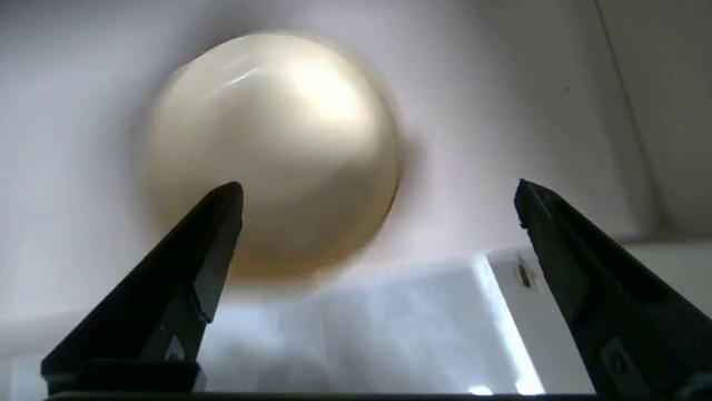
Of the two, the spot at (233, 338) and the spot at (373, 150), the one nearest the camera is the spot at (373, 150).
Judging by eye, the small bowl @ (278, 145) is 197 mm from the camera.
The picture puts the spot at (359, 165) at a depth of 194 mm.
